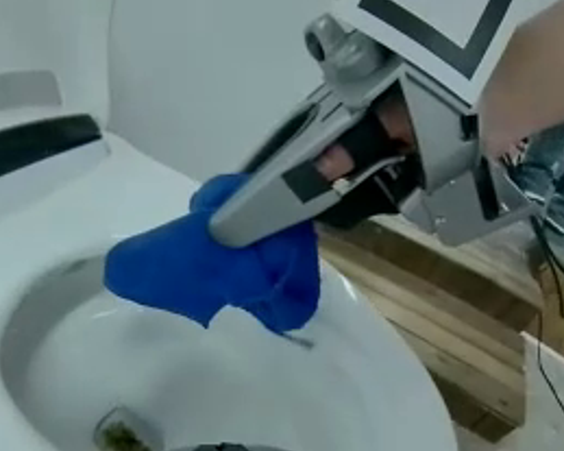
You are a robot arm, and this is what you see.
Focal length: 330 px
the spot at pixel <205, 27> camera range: 73.0 centimetres.
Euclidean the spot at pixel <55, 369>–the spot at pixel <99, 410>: 9.3 centimetres.
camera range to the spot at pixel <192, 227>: 19.3 centimetres.
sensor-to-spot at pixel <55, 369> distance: 31.9 centimetres.
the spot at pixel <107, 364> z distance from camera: 37.6 centimetres.
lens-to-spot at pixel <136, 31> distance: 56.7 centimetres.
